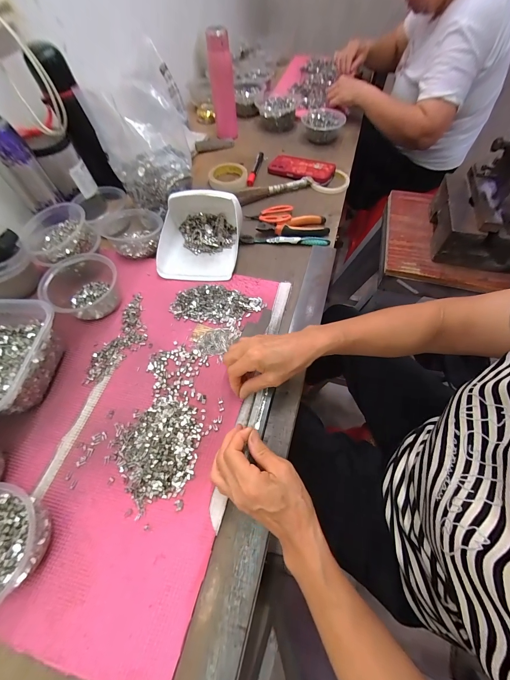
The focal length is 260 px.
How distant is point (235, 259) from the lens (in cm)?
51.6

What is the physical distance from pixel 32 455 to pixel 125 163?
55.3cm

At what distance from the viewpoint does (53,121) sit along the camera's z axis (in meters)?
0.500

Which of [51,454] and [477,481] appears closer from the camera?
[477,481]

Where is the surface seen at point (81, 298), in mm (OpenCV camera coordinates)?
(-303, -75, 479)

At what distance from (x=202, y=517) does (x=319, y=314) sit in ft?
1.113

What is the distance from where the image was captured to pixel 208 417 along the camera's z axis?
37.7 centimetres

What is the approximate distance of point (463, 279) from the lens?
52.0 centimetres

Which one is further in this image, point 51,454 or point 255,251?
point 255,251

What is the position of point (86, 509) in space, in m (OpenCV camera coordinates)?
(-0.202, 0.204, 0.336)

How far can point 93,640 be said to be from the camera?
0.280 meters

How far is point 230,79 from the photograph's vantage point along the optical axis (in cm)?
70.2

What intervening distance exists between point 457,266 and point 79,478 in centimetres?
75.5

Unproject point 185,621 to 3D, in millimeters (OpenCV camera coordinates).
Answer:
(-69, 284, 280)

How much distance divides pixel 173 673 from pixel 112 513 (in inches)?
6.21

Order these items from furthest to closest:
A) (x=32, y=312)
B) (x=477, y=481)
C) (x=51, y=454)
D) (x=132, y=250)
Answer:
(x=132, y=250) > (x=32, y=312) > (x=51, y=454) > (x=477, y=481)

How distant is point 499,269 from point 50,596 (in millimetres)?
862

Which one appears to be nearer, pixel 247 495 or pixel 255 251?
pixel 247 495

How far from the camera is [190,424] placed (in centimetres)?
37.2

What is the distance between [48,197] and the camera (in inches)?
20.74

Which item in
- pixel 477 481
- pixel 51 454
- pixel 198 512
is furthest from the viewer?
pixel 51 454

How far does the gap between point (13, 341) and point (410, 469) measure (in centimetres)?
63.7

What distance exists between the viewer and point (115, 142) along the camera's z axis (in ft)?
1.746
